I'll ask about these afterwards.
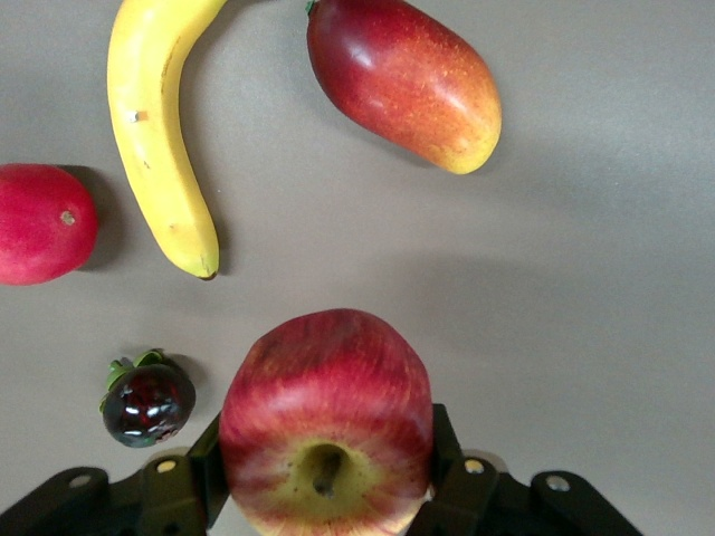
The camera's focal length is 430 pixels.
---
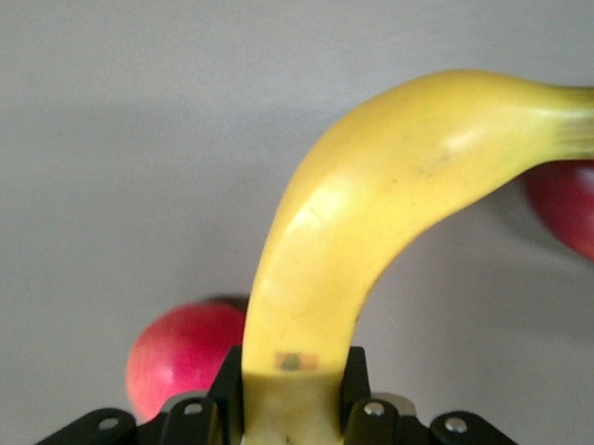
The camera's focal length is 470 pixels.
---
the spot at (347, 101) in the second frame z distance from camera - 0.254 meters
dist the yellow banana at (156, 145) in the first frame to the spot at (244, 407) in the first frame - 0.190 meters
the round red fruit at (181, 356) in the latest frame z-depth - 0.253 meters
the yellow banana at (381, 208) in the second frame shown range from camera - 0.115 meters
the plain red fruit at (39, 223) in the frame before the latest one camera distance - 0.245 meters
